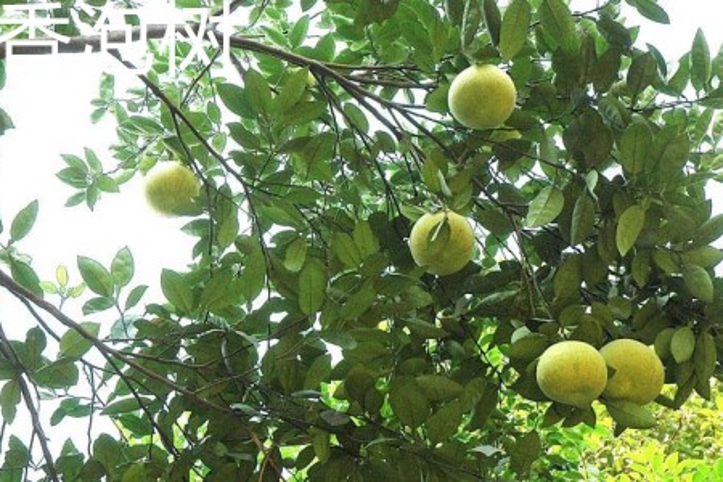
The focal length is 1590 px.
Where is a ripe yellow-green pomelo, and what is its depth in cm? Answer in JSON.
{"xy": [572, 373], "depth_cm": 293.8}
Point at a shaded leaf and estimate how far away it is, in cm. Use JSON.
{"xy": [312, 286], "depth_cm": 298.4}
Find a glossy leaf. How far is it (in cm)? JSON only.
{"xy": [630, 228], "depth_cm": 303.6}
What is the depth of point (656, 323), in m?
3.241
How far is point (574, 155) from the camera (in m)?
3.201
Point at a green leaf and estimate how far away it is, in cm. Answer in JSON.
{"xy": [699, 61], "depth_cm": 331.8}
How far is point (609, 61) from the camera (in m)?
3.227
